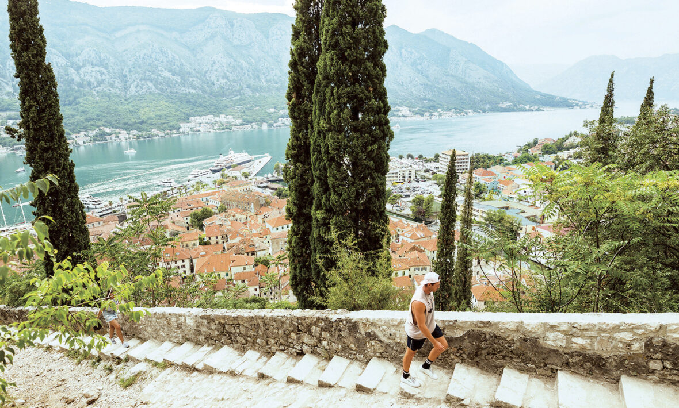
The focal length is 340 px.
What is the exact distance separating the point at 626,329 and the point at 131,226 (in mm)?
9049

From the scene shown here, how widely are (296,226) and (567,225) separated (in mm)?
5761

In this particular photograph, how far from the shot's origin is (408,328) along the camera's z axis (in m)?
3.17

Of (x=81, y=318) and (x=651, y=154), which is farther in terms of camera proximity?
(x=651, y=154)

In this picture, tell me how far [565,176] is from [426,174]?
7813cm

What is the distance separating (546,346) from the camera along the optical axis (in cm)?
291

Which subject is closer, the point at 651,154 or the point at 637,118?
the point at 651,154

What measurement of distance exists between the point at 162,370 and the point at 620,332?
4955 millimetres

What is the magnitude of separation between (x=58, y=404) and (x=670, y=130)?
1075cm

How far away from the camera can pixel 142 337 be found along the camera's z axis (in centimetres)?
545

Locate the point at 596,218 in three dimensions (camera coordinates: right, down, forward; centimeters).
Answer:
(294, 16, 388)

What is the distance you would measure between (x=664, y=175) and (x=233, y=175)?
79.3 meters

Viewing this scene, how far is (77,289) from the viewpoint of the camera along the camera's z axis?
7.89 ft

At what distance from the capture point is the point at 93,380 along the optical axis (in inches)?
177

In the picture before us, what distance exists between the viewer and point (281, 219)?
4216cm

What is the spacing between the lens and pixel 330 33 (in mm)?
6906

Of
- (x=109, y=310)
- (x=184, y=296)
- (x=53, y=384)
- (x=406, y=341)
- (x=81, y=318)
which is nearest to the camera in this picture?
(x=81, y=318)

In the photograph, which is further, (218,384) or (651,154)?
(651,154)

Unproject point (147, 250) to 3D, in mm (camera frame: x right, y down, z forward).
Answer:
(-4630, 1118, 8188)

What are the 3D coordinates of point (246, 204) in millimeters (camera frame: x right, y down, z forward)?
(-15541, 48, 56750)

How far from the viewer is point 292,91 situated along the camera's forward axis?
8.47m

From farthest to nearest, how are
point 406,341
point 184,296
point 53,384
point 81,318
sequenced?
point 184,296 → point 53,384 → point 406,341 → point 81,318

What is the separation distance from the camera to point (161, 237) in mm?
8188
